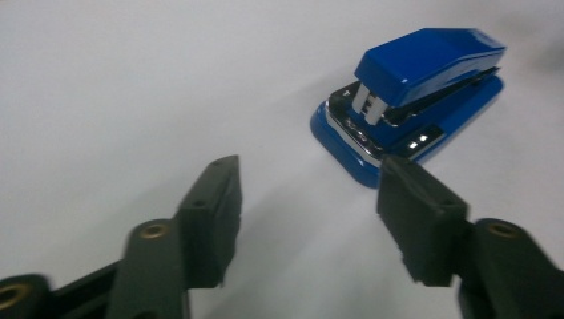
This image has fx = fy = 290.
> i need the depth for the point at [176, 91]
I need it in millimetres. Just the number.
165
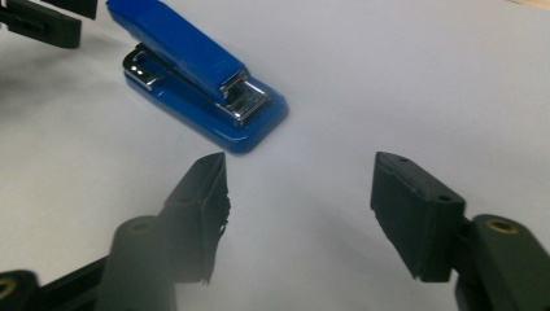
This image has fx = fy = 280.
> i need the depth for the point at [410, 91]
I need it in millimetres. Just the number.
179
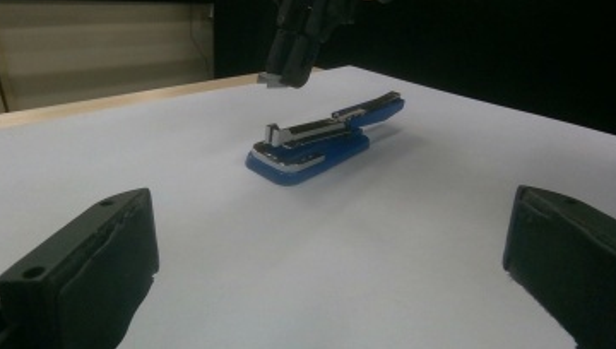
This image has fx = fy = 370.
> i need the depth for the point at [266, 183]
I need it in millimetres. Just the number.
303
